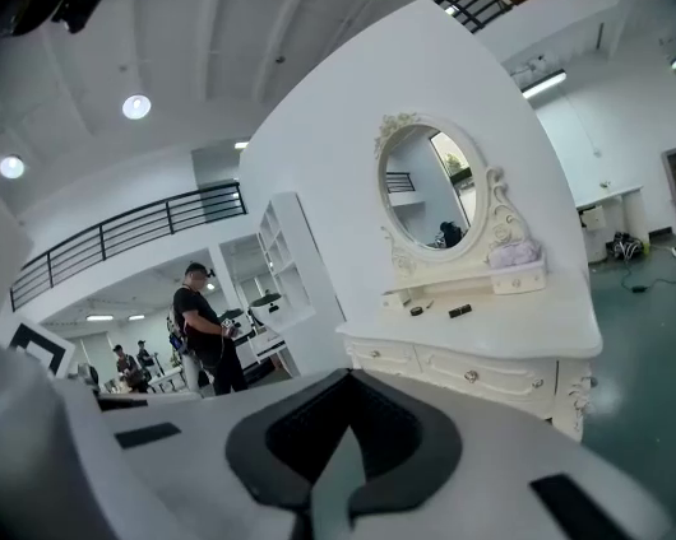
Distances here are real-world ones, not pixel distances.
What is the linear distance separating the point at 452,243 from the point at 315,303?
4.036ft

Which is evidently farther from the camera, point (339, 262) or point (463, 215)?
point (339, 262)

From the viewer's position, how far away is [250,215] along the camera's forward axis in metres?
3.752

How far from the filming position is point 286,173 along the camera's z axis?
1.831 metres

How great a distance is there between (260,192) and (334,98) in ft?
6.966

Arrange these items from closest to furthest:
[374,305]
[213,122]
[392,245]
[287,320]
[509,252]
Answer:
1. [509,252]
2. [392,245]
3. [374,305]
4. [287,320]
5. [213,122]

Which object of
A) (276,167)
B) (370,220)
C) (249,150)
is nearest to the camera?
(370,220)

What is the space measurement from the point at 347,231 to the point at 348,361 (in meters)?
1.191

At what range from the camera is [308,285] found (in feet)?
5.486

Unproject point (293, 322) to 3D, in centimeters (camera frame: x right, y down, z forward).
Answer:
(-38.1, 45.3, 161.4)

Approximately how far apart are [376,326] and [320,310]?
972 millimetres

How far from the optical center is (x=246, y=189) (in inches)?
135.56

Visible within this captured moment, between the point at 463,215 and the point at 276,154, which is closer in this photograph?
the point at 463,215

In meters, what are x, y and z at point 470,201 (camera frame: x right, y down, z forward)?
(0.503, -0.267, 0.624)

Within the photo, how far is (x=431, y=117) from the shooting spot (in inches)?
23.34

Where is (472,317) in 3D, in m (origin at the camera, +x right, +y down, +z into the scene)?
(0.393, 0.141, 0.480)

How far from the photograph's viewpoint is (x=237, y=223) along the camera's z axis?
369.1 cm

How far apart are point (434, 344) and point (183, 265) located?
458.0 centimetres

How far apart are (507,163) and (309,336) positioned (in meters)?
1.672

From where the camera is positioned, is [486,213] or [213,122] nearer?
[486,213]

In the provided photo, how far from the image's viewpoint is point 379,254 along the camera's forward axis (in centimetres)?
113.3

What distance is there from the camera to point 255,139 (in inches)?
91.82

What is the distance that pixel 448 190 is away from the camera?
691mm
